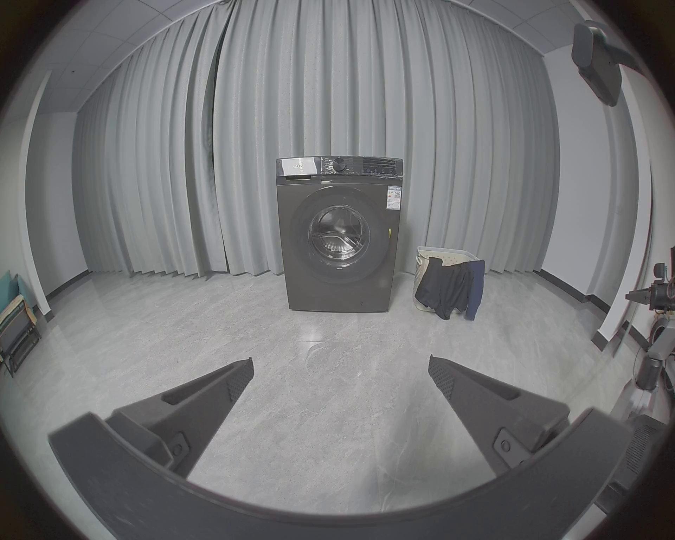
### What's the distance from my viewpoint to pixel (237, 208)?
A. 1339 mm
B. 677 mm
A. 1339 mm

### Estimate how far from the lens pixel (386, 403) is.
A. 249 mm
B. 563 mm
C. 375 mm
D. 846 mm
B. 563 mm

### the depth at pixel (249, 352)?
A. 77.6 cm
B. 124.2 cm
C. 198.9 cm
A. 77.6 cm

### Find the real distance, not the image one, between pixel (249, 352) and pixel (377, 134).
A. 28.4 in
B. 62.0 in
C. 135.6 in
B. 62.0 in

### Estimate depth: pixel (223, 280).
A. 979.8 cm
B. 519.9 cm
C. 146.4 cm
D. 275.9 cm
C. 146.4 cm

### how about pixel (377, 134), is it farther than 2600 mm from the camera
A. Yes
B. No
B. No

